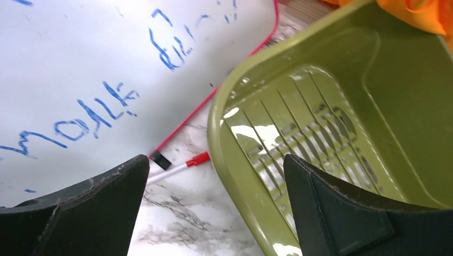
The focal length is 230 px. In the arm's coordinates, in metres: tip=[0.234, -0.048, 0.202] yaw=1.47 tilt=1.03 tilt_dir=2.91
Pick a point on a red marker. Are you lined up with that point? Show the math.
Red marker: at (202, 158)
Spot straight below the gripper: (211, 160)
Error right in the image: about 0.012 m (as if seen from straight overhead; perspective puts the point's pixel left of the landing spot)
Error up in the image: about 0.005 m
Image right, in the arm's axes = (cos(yaw), sin(yaw)) = (cos(1.47), sin(1.47)) = (0.101, 0.995)
Image up, in the arm's axes = (-sin(yaw), cos(yaw)) = (-0.995, 0.101)
Move = error right * image right + error up * image up = 0.012 * (0.101, 0.995) + 0.005 * (-0.995, 0.101) = (-0.004, 0.012) m
New position = tip + move = (0.234, -0.048) + (-0.004, 0.012) = (0.230, -0.036) m
Distance to move = sqrt((-0.004)^2 + 0.012^2) = 0.013 m
Lined up (within 0.02 m)? 0.013 < 0.02, so yes
